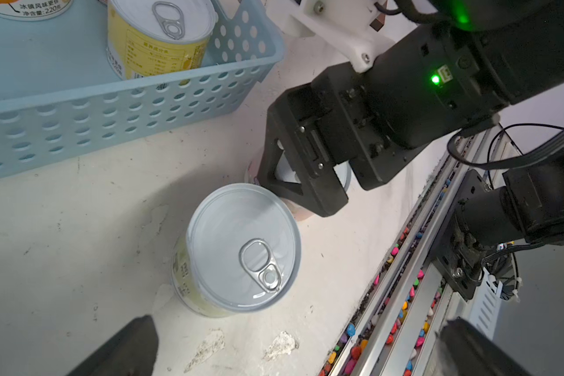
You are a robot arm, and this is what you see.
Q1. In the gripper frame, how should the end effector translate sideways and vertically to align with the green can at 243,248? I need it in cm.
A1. 4cm left and 4cm down

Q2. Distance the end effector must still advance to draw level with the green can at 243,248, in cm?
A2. roughly 8cm

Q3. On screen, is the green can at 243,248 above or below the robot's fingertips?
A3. above

